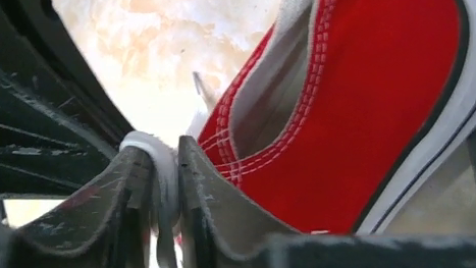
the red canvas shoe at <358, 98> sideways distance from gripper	Right by 64 mm.
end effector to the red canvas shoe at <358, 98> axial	8 mm.
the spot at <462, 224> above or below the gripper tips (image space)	Below.
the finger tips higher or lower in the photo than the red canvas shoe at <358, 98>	Lower.
